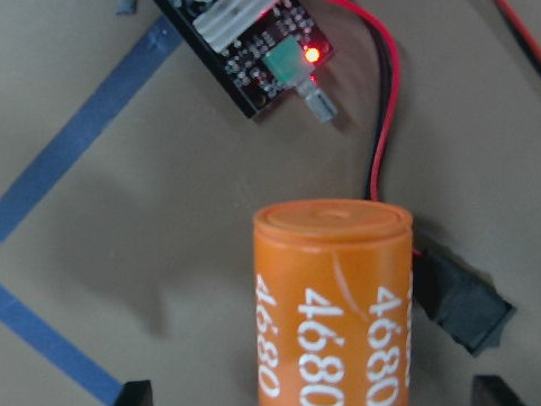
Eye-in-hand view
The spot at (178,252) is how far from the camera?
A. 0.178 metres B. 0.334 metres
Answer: A
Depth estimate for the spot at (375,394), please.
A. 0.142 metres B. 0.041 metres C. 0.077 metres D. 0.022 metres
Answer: A
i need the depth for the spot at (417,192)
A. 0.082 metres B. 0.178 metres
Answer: B
